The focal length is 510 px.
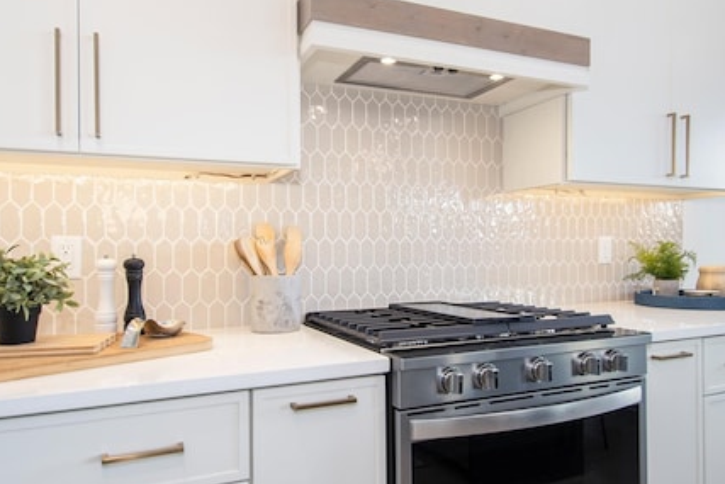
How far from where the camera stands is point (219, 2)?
4.50ft

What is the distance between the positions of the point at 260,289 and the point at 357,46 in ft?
2.52

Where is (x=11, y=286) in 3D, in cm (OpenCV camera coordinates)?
(-84, 11, 121)

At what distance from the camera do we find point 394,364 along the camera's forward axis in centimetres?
123

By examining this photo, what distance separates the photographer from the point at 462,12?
1590 millimetres

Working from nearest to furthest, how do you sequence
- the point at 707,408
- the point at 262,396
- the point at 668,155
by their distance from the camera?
the point at 262,396 → the point at 707,408 → the point at 668,155

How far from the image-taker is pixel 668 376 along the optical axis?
1.69 meters

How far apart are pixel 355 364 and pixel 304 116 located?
99 cm

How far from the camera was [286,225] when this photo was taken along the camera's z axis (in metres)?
1.79

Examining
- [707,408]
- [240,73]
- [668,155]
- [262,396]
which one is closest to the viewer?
[262,396]

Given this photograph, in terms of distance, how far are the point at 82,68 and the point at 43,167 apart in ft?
1.24

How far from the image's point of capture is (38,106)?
119 cm

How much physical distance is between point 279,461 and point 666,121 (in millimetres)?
1961

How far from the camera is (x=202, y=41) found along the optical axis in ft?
4.43

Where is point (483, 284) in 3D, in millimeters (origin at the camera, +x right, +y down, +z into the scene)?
(495, 176, 2138)

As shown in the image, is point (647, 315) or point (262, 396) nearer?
point (262, 396)

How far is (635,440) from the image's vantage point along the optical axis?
62.7 inches

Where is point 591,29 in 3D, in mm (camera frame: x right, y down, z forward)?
(846, -785, 1942)

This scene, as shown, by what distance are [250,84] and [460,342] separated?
901 millimetres

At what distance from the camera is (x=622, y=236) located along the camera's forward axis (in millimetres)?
2471

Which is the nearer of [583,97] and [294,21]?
[294,21]

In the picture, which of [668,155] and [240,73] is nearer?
[240,73]

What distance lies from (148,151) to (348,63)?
67 centimetres
